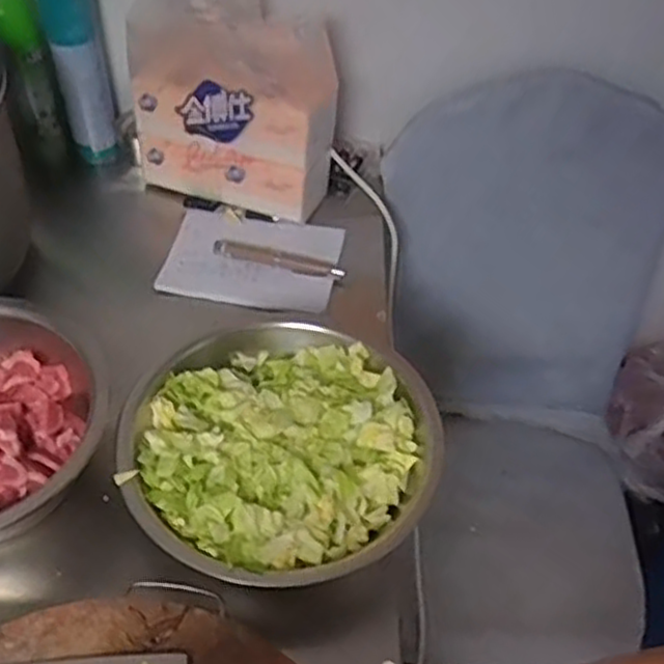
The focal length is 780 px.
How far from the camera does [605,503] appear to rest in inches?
48.55

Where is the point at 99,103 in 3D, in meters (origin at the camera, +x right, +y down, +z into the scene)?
(-0.321, -0.310, 1.084)

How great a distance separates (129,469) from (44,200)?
57.8 cm

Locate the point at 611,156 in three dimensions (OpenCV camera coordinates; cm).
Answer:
(38.3, -23.7, 115.8)

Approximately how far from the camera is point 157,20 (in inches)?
36.70

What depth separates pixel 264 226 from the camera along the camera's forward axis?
1.040 metres

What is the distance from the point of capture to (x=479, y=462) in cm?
123.9

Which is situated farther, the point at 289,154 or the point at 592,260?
the point at 592,260

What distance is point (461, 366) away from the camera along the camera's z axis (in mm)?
1314

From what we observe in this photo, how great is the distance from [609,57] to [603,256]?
1.185 ft

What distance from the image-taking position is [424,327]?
1.291 meters

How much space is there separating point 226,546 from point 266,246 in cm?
46.7

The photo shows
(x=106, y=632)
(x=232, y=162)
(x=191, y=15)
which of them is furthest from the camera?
(x=232, y=162)

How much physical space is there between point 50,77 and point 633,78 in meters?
0.747

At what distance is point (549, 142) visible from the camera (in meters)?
1.130

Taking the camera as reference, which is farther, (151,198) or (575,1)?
(151,198)

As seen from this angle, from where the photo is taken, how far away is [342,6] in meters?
1.062

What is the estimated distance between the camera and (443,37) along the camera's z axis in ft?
3.567

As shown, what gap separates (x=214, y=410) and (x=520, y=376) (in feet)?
2.342

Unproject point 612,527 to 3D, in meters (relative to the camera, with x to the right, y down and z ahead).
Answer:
(0.426, 0.301, 1.201)

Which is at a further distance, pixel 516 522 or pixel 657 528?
pixel 657 528

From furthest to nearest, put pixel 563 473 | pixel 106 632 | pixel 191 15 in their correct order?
pixel 563 473, pixel 191 15, pixel 106 632

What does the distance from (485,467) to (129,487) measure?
701mm
